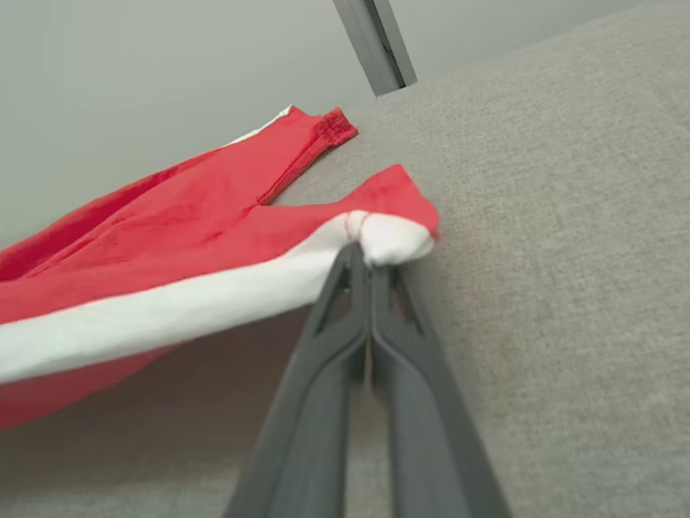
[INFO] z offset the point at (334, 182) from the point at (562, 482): 16.1 cm
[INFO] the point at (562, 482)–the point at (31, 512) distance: 19.8 cm
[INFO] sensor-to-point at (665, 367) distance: 13.4 cm
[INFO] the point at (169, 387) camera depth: 21.4 cm
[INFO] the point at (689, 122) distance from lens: 19.8 cm
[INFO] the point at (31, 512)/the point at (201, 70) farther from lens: the point at (201, 70)
